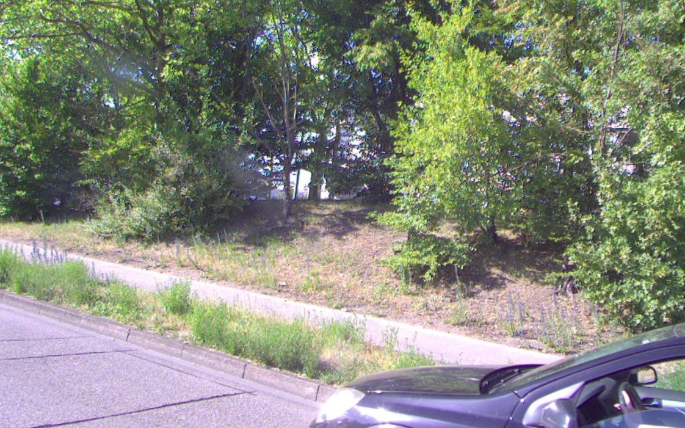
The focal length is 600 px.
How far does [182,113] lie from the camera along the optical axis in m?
18.0

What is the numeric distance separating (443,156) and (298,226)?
6.46 metres

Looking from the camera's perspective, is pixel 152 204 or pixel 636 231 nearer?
pixel 636 231

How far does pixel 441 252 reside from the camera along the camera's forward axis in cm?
1183

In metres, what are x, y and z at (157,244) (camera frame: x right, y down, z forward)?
(-4.90, 0.80, 16.44)

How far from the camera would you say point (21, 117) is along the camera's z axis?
19290 mm

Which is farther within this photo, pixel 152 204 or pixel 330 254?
pixel 152 204

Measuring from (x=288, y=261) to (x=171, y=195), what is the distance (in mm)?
4103

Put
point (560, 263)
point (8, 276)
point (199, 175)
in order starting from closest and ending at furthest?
point (8, 276)
point (560, 263)
point (199, 175)

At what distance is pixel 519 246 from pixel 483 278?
5.32ft

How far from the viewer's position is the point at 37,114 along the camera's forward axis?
2019 centimetres

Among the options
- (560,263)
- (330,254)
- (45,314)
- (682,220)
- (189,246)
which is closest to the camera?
(682,220)

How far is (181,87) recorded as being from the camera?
1921cm

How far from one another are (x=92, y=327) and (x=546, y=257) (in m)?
8.59

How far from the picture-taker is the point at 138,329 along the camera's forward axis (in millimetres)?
7771

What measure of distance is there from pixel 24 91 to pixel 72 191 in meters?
3.23

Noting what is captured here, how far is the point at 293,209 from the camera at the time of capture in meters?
17.7

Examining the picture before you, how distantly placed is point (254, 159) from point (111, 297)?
34.3ft

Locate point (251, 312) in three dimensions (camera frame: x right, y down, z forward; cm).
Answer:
(-132, 140, 892)

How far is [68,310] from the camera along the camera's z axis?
28.4 feet

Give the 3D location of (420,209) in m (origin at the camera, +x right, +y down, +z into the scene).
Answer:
(1.67, -0.08, 12.71)

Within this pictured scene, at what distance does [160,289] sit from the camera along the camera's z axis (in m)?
10.1

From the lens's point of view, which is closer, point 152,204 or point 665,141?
point 665,141
